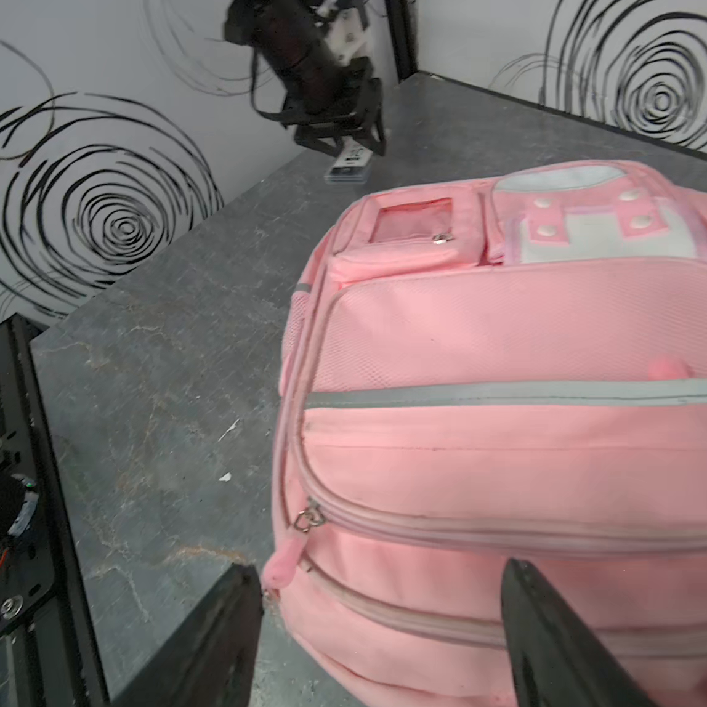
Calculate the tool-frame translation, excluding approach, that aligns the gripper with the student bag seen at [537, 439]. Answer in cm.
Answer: right by 6.9; down by 2.4
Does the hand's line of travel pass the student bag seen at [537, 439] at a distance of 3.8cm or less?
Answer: no
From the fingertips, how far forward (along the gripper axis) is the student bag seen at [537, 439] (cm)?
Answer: 7.7
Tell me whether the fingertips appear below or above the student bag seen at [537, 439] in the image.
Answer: below
